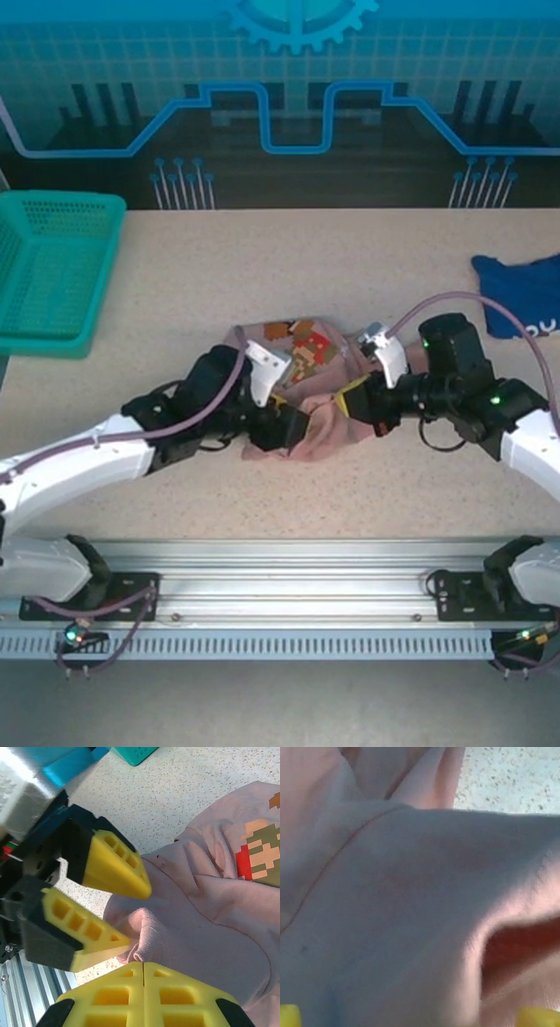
depth at the spot at pixel (307, 845) ... 18.3 cm
farthest of the spot at pixel (302, 978) and the spot at pixel (530, 902) ... the spot at pixel (302, 978)
Distance (the spot at pixel (281, 952), the spot at pixel (307, 845)) ... 4.9 cm
depth at the spot at pixel (336, 785) ... 19.8 cm
the spot at pixel (281, 952) distance from viewpoint ... 16.2 cm
Euclidean distance the spot at pixel (326, 971) to the spot at pixel (530, 902) ... 10.0 cm
